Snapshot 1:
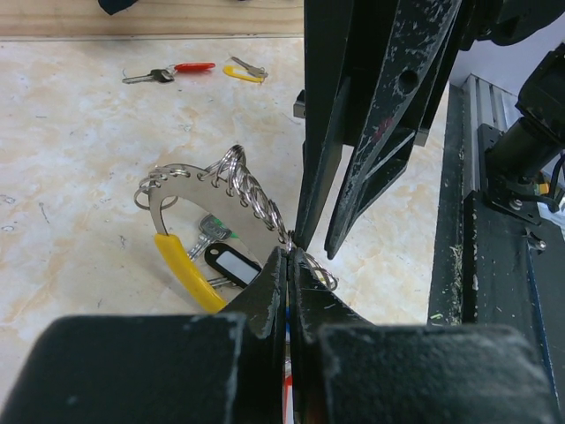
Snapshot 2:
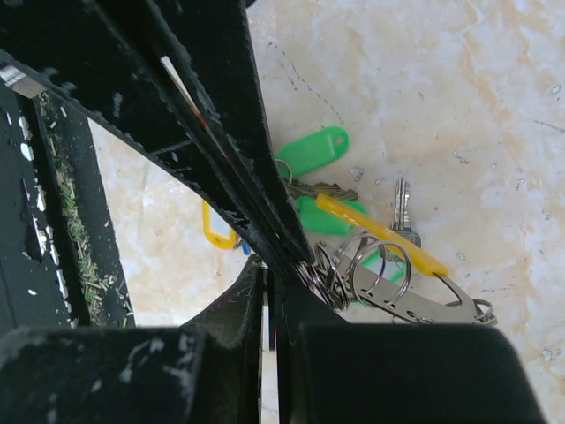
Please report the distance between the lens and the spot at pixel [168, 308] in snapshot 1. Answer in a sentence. The spot at pixel [168, 308] in snapshot 1 appears at a camera distance of 21.9 cm.
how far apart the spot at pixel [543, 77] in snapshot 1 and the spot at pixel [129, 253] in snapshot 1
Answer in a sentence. Going straight from the spot at pixel [543, 77] in snapshot 1 to the spot at pixel [129, 253] in snapshot 1 covers 44.6 cm.
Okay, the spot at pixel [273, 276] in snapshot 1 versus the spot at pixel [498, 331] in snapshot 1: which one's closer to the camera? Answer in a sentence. Checking the spot at pixel [273, 276] in snapshot 1 against the spot at pixel [498, 331] in snapshot 1, the one with less depth is the spot at pixel [498, 331] in snapshot 1.
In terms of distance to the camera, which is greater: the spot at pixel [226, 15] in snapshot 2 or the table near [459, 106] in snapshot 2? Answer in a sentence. Checking the spot at pixel [226, 15] in snapshot 2 against the table near [459, 106] in snapshot 2, the farther from the camera turns out to be the table near [459, 106] in snapshot 2.
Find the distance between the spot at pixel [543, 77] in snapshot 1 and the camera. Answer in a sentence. The estimated depth of the spot at pixel [543, 77] in snapshot 1 from the camera is 37.1 cm.
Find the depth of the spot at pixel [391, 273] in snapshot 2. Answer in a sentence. The distance between the lens and the spot at pixel [391, 273] in snapshot 2 is 21.8 cm.
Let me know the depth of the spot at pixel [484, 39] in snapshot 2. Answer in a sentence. The image puts the spot at pixel [484, 39] in snapshot 2 at a depth of 20.7 cm.
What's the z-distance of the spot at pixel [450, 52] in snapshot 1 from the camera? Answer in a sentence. Relative to the camera, the spot at pixel [450, 52] in snapshot 1 sits at a depth of 16.1 cm.
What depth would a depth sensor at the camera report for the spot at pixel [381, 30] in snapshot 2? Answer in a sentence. The distance between the lens and the spot at pixel [381, 30] in snapshot 2 is 21.0 cm.
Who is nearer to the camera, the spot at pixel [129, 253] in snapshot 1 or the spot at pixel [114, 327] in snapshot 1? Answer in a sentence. Of the spot at pixel [129, 253] in snapshot 1 and the spot at pixel [114, 327] in snapshot 1, the camera is closer to the spot at pixel [114, 327] in snapshot 1.
